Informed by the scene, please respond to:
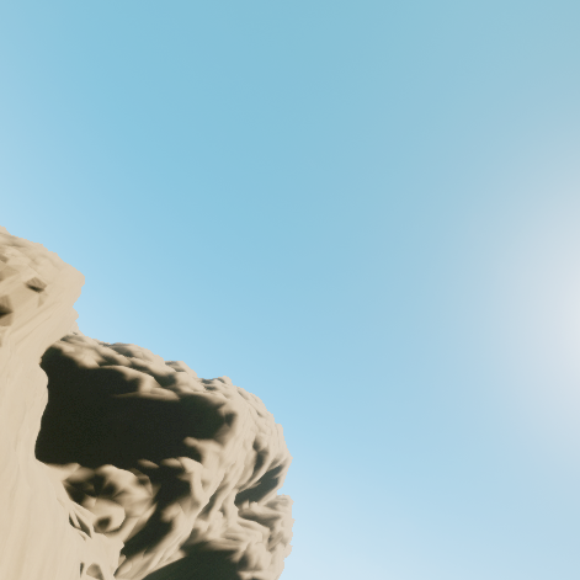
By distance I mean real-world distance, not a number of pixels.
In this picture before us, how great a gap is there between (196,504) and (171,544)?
3465mm

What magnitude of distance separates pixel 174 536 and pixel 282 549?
651 inches

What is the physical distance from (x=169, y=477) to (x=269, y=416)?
48.9 feet

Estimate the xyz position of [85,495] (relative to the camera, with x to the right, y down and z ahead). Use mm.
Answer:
(-11640, 11536, 22333)

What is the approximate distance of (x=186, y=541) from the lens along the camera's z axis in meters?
31.0

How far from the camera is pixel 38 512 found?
42.3 feet

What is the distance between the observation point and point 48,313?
19.6 m

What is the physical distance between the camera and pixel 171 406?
29557mm

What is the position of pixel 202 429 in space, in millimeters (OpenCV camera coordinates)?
(-6919, 10660, 30631)

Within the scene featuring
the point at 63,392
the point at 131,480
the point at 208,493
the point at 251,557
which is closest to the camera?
the point at 131,480

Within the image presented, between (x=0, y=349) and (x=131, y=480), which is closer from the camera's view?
(x=0, y=349)

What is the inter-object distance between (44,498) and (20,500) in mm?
2407

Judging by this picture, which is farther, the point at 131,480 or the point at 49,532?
the point at 131,480

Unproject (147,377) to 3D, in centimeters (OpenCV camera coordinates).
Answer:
(-1111, 665, 3011)

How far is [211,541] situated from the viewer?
32.6 m

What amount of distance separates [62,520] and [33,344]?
9.11m

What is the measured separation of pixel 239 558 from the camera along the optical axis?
1307 inches

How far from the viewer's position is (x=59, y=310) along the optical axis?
20.9 meters

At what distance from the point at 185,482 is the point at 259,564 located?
44.9 feet

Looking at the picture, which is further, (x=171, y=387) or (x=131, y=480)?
(x=171, y=387)

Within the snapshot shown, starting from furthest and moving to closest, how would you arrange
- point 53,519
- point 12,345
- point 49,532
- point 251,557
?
point 251,557 > point 12,345 > point 53,519 > point 49,532

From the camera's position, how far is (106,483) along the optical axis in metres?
23.4

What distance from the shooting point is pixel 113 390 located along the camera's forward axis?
2836 cm
